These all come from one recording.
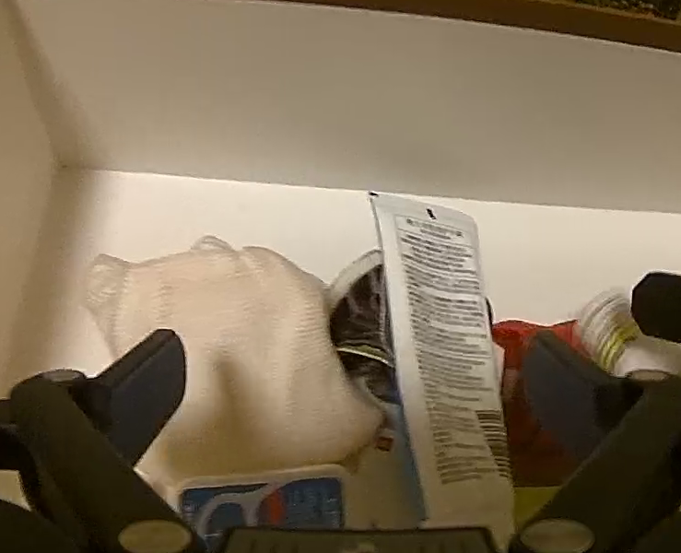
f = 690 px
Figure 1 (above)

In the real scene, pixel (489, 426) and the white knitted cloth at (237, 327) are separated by 3.3 inches, point to point.
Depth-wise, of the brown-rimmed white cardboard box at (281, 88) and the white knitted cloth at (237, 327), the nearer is the white knitted cloth.
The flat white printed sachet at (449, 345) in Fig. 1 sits 8.9 inches from the camera.
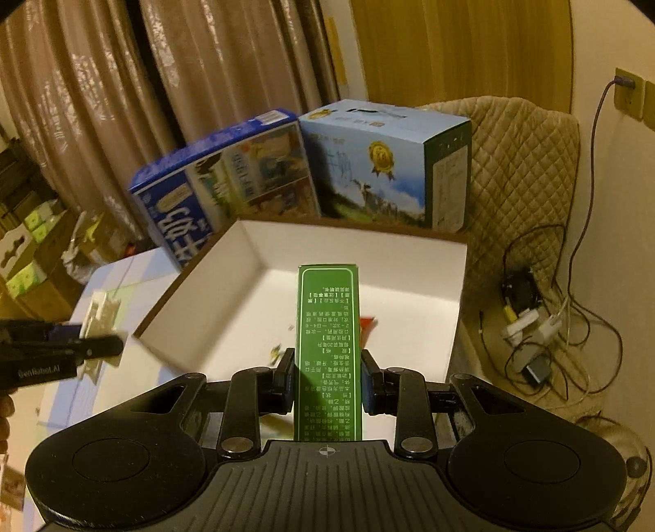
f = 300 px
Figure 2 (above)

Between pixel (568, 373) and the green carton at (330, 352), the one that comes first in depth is the green carton at (330, 352).
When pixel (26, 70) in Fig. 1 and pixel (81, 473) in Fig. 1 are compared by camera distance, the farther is pixel (26, 70) in Fig. 1.
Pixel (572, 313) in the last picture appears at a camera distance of 24.9 inches.
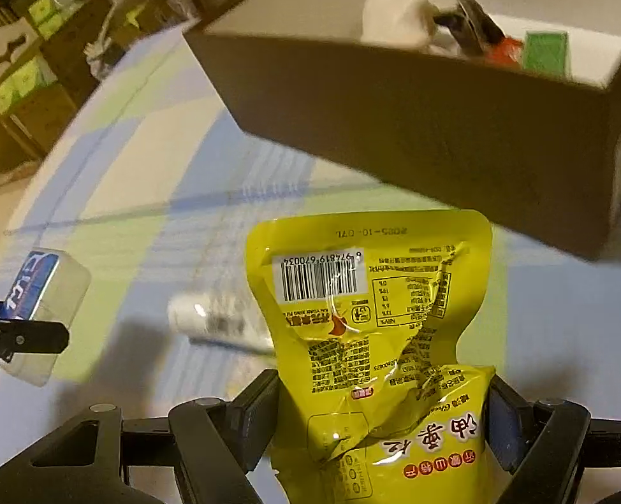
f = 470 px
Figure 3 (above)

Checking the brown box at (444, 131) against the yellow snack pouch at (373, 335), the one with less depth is the yellow snack pouch.
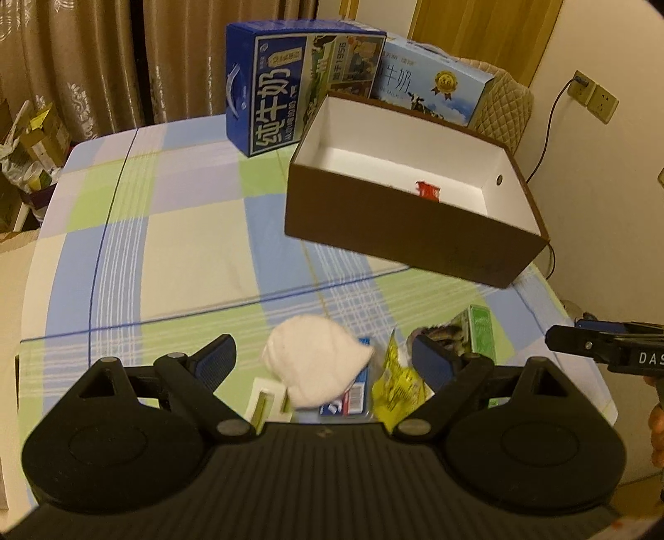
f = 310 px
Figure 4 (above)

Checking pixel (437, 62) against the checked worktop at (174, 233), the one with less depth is the checked worktop at (174, 233).
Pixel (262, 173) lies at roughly 19.1 inches from the camera.
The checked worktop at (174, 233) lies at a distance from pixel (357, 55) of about 16.9 inches.
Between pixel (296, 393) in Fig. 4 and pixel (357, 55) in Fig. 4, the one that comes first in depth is pixel (296, 393) in Fig. 4.
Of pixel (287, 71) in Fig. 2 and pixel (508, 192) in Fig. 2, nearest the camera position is pixel (508, 192) in Fig. 2.
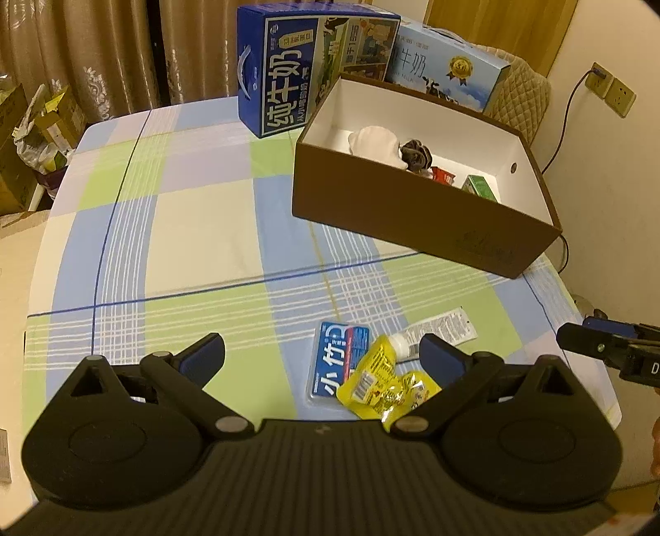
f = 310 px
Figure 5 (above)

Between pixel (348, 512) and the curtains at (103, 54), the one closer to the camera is pixel (348, 512).
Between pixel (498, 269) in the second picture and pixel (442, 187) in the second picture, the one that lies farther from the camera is pixel (498, 269) in the second picture.
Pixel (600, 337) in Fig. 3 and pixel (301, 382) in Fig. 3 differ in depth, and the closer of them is pixel (301, 382) in Fig. 3.
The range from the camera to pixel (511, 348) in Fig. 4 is 13.9 inches.
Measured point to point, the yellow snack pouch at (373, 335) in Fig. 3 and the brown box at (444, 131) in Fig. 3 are 6.0 inches apart.
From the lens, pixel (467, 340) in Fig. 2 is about 14.2 inches away.
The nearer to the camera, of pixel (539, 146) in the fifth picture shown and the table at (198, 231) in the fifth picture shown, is the table at (198, 231) in the fifth picture shown.
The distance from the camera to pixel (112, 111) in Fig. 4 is 43.7 inches.
